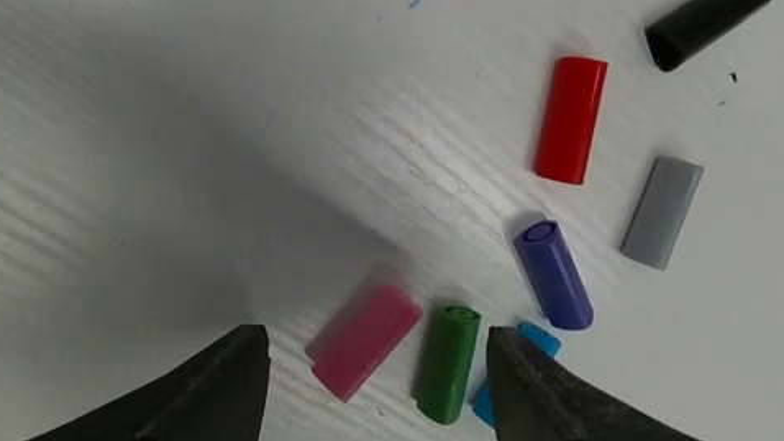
- Relative to the hand, does the dark red cap @ 578,86 fall on the left or right? Answer in JSON.
- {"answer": "right"}
- Gripper aimed at the green cap @ 450,348, within 40 mm? Answer in JSON.
- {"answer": true}
- Please report the distance between the fingertips and the pink cap @ 387,315. Report lengths in millimetres. Answer in JSON.
- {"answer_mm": 12}
- how far forward must the claw go to be level with the dark red cap @ 578,86
Report lengths in millimetres. Answer in JSON.
- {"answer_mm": 50}
